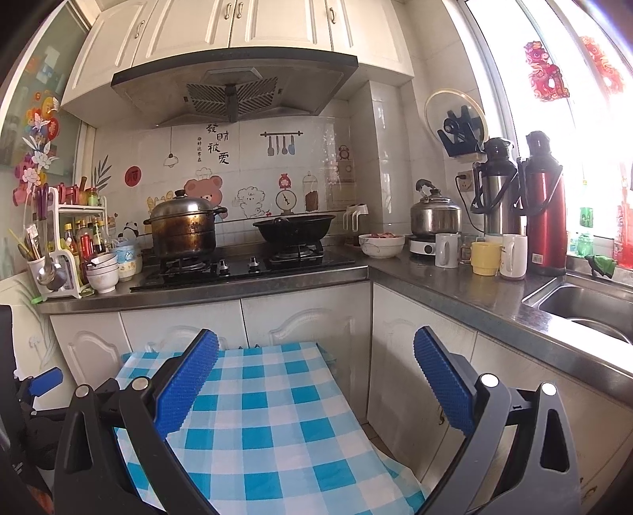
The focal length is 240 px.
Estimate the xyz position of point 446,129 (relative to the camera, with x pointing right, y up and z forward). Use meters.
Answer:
(0.507, 0.523, 0.761)

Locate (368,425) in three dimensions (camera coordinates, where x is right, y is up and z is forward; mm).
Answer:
(221, -721, 892)

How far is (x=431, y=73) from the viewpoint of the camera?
2.755 feet

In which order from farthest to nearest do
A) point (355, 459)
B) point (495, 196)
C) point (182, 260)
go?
1. point (182, 260)
2. point (495, 196)
3. point (355, 459)

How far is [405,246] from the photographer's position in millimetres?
1001

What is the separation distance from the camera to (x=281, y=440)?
1.147 ft

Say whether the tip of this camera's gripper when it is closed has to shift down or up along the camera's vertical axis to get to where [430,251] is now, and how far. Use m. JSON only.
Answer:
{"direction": "up", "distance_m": 0.071}

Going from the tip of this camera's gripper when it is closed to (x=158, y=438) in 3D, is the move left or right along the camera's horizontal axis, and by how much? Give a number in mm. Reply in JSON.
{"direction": "left", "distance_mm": 46}

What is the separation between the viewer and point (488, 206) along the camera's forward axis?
61.1 cm

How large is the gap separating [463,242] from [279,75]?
0.88 meters

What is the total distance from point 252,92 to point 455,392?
1.09 metres

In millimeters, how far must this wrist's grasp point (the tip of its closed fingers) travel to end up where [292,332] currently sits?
630

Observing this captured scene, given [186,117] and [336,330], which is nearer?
[336,330]

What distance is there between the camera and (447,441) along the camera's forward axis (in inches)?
16.35

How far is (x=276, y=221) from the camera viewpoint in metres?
0.81

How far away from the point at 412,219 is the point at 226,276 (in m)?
0.67

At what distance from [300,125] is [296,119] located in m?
0.04

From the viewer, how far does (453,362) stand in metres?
0.08

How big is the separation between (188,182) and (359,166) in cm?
86.0

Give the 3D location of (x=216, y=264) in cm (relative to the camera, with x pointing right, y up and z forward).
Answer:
(-36.9, -0.9, 83.2)

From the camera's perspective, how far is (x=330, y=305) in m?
0.75

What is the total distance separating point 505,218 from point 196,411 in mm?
978

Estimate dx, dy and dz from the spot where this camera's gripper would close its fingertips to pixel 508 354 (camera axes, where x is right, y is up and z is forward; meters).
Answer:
(0.314, -0.116, 0.162)

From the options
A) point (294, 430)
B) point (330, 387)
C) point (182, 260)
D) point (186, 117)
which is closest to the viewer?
point (294, 430)

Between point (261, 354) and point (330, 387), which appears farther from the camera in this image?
point (261, 354)

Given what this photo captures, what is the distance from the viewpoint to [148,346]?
600mm

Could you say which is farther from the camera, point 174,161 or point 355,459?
point 174,161
